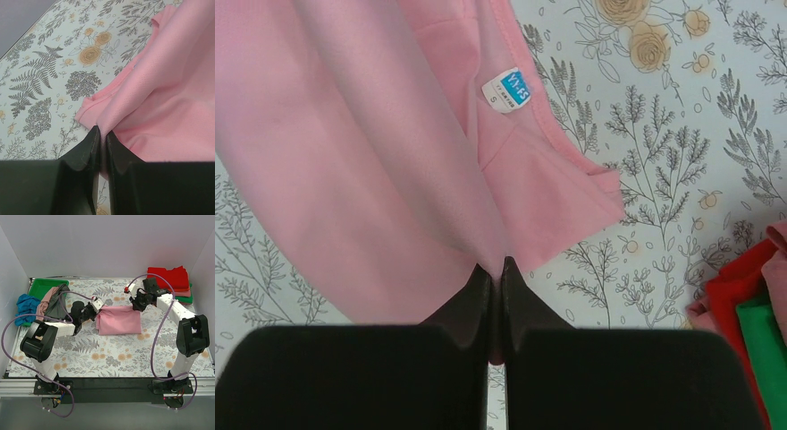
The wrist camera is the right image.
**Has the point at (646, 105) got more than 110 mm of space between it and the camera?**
Yes

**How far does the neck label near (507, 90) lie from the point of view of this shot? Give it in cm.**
Roughly 22.6 cm

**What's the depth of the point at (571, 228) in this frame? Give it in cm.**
Roughly 24.9 cm

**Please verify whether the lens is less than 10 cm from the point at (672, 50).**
No

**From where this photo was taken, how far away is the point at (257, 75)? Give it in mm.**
Roughly 172 mm

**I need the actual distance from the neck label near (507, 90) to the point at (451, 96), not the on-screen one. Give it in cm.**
Roughly 3.6 cm

